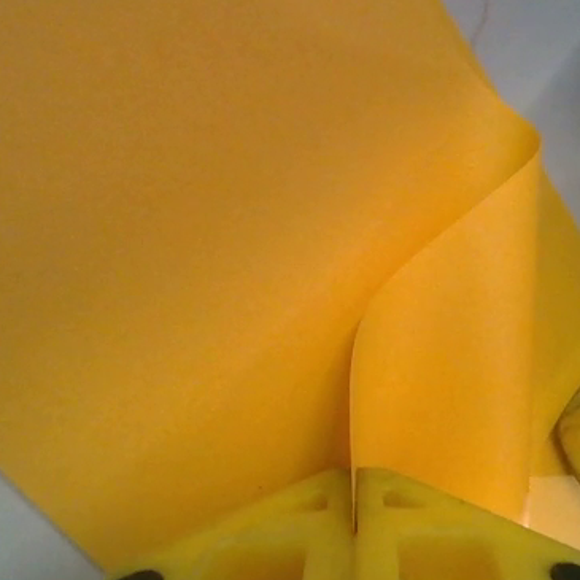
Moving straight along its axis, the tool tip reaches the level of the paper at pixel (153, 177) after 1.4 centimeters.
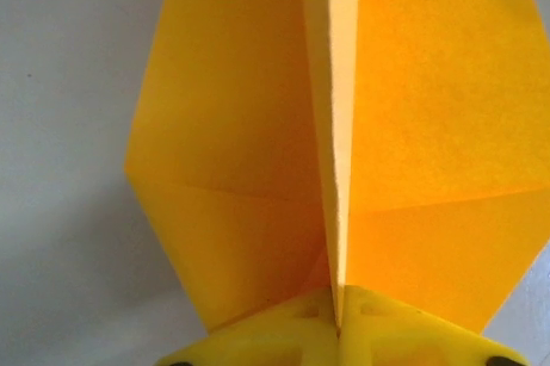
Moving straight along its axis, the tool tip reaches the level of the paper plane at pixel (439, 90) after 2.1 centimeters.
